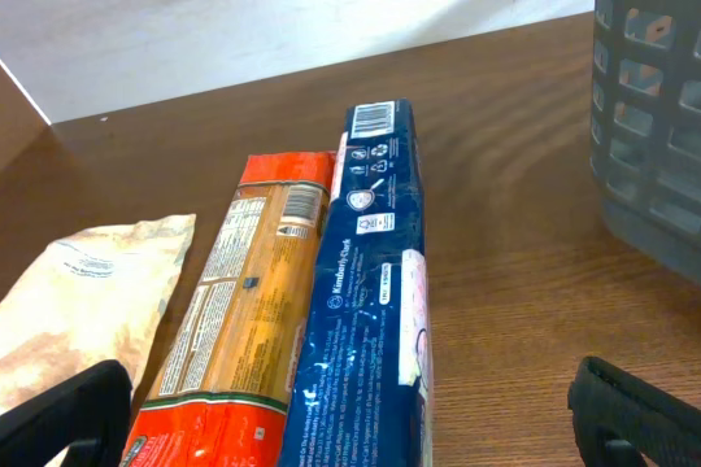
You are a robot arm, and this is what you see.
(1) To keep the beige pouch located at (60, 305) from colliding with the blue packet located at (371, 299), which sideways direction in the image should it not be moved, right or left?
Solution: Right.
(2) For a person standing where the camera is and facing the same way, which hand, right or left, is farther from the beige pouch located at (60, 305)?
Solution: Right.
(3) For a viewer looking at a mirror reflection of this photo, which item sits on the right-hand side, the orange-red packet located at (242, 311) or the blue packet located at (371, 299)?
Solution: The orange-red packet.
